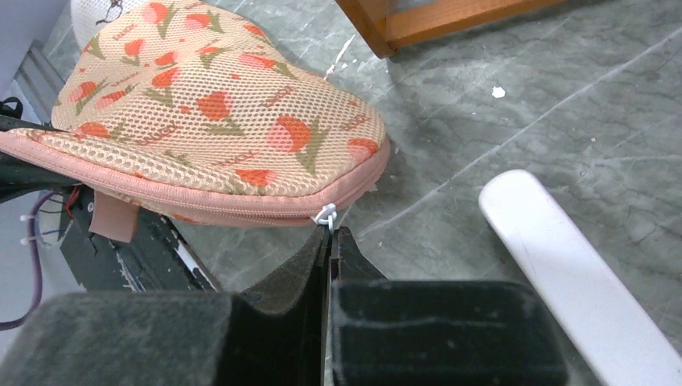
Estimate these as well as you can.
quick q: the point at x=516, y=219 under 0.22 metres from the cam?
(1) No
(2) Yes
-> (2) Yes
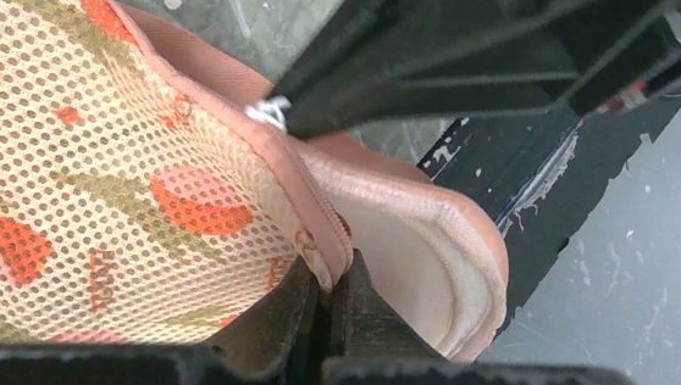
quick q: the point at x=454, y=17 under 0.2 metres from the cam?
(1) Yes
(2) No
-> (1) Yes
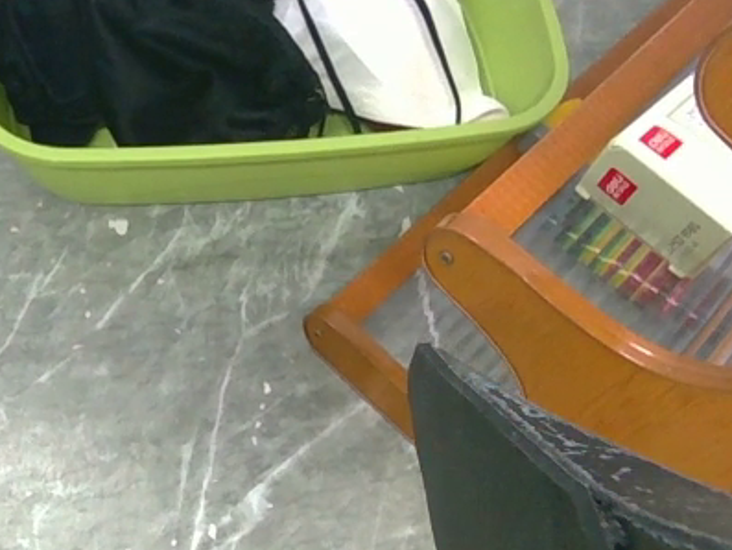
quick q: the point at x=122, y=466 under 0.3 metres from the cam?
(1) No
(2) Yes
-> (1) No
